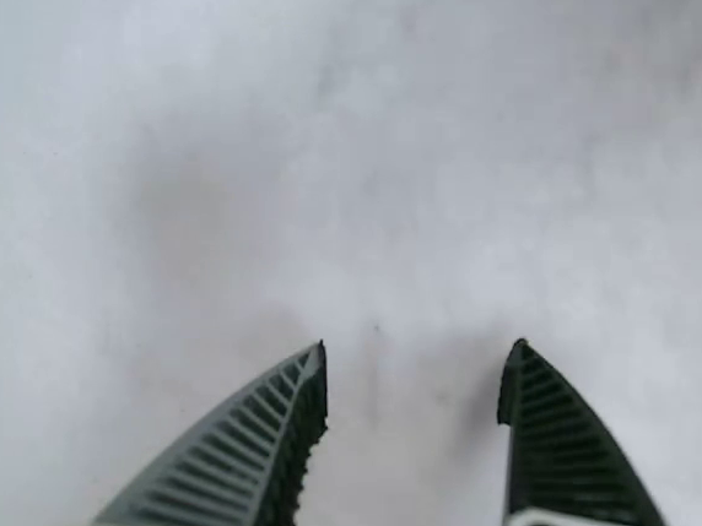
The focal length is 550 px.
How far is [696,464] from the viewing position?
0.12 metres

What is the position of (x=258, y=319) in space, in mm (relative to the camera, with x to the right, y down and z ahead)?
(-27, 16, 161)

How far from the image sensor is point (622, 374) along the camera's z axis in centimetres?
12.7

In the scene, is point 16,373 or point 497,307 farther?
point 16,373

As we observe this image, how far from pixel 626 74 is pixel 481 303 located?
0.07m

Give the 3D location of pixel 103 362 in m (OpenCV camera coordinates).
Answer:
(-0.079, 0.032, 0.180)

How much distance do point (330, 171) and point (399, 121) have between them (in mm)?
24

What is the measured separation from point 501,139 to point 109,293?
130 millimetres

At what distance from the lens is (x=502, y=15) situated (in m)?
0.14

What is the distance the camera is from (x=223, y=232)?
0.17 metres

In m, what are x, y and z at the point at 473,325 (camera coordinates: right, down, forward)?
(0.031, 0.016, 0.140)

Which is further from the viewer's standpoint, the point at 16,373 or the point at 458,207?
the point at 16,373

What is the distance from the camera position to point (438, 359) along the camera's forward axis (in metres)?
0.14

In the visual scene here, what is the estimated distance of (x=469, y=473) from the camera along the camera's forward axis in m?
0.14

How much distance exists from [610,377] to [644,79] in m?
0.07

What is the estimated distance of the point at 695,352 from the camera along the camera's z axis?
12.2 centimetres

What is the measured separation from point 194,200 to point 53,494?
0.11 meters

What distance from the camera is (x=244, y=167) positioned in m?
0.17

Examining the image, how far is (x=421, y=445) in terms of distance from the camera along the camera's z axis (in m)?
0.14

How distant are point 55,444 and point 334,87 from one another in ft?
0.47
